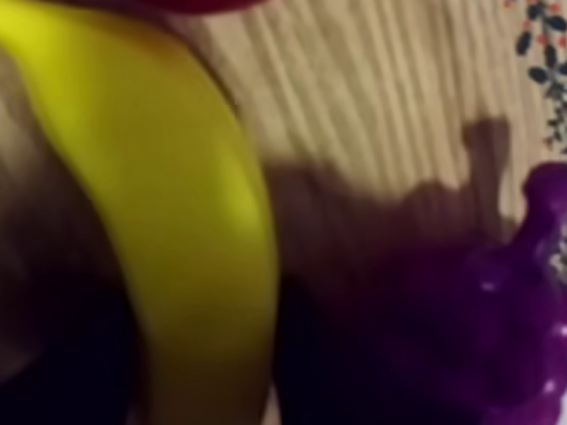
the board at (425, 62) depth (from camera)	5.5 inches
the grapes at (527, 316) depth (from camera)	4.6 inches
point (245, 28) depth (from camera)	4.9 inches
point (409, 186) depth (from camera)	5.9 inches
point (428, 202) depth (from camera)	6.0 inches
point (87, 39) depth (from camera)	3.9 inches
